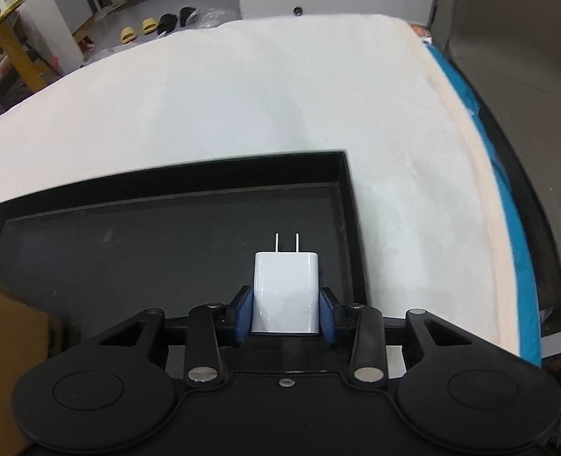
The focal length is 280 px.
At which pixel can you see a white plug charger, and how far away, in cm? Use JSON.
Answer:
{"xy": [286, 293], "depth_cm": 12.7}

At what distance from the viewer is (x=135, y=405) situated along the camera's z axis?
1.69 inches

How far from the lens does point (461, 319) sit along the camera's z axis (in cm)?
14.6

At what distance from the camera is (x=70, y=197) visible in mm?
204

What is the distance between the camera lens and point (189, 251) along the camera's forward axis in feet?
0.615

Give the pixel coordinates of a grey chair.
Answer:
(513,88)

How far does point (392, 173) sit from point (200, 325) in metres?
0.175

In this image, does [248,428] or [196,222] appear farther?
[196,222]

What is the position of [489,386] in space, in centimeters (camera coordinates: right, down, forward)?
(4.6, 3.5, 4.2)

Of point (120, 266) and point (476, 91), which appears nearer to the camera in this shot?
point (120, 266)

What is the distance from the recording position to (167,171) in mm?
190

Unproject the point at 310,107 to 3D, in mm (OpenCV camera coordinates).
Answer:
(26, -109, 239)

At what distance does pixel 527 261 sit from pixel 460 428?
0.197m

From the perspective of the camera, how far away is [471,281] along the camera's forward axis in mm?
155

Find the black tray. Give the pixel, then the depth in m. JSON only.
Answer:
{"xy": [127, 247], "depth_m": 0.193}

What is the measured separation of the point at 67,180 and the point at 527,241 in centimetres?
48.6

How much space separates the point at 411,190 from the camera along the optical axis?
0.190m

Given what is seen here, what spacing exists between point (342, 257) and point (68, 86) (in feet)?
1.662

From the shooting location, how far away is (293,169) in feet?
0.631
